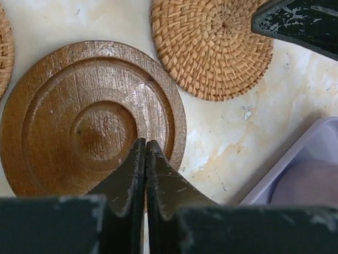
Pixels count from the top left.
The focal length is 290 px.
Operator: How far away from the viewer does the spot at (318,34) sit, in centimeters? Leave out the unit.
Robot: 16.1
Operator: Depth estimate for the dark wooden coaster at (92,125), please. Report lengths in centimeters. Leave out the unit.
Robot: 16.5
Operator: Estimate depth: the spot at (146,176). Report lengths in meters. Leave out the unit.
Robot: 0.100
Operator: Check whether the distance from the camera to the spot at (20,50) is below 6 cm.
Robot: no
